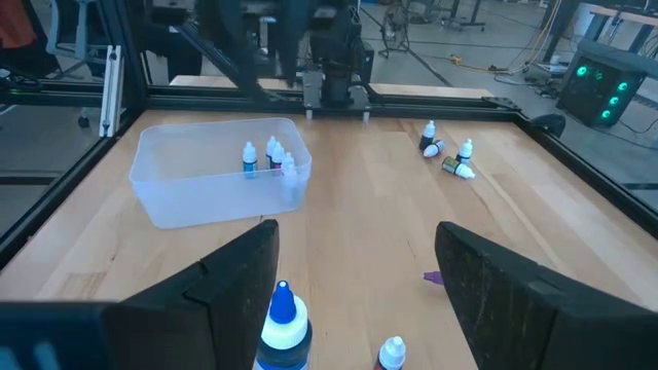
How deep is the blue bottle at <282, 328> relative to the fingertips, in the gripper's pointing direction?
4 centimetres along the approach axis.

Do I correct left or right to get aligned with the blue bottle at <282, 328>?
The answer is left.

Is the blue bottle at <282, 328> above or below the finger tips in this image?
In the image, the blue bottle at <282, 328> is below the finger tips.

